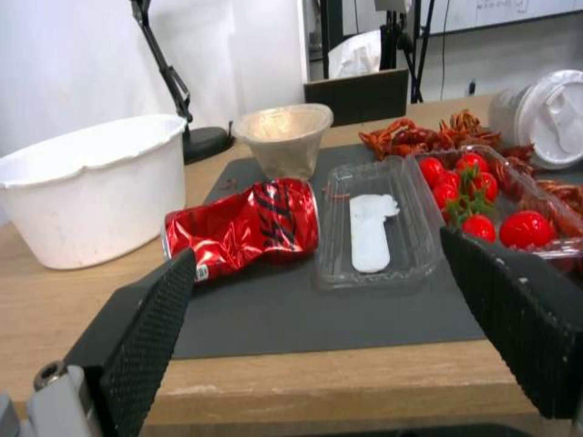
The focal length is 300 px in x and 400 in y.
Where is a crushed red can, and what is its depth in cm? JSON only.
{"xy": [266, 222], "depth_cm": 27.1}
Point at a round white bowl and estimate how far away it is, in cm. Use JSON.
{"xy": [88, 195], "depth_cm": 30.3}
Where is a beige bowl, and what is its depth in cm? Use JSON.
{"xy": [292, 152], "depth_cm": 38.0}
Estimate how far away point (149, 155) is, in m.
0.332
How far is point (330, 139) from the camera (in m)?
0.611
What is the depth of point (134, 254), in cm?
35.0
